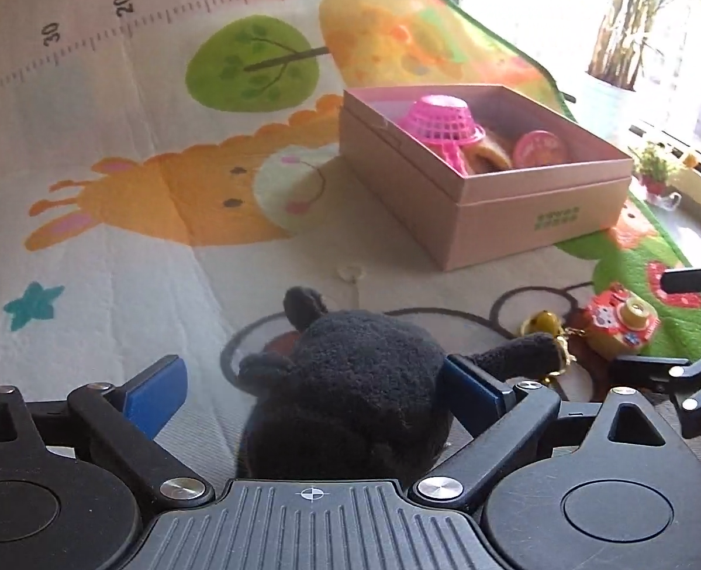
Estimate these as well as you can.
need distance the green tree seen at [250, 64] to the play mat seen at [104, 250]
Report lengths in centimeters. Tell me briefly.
I'd say 31.1 cm.
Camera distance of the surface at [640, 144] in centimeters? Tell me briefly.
I'd estimate 155.8 cm.
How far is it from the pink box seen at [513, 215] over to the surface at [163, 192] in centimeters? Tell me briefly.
That's roughly 28.5 cm.
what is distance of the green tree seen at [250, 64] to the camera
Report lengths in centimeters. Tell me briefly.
That's 46.5 cm.
